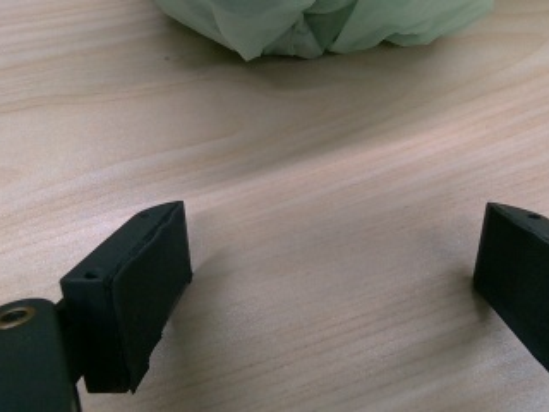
Point 506,217 lies at roughly 0.076 meters from the camera.
Between point 124,388 and point 268,179, the lens is nearest to point 124,388.
Measured from the camera, point 57,253 is 0.109 meters away.
The range from the camera to point 441,155 is 0.118 meters.
A straight line from point 268,179 to point 453,196 would be 0.057 meters long.
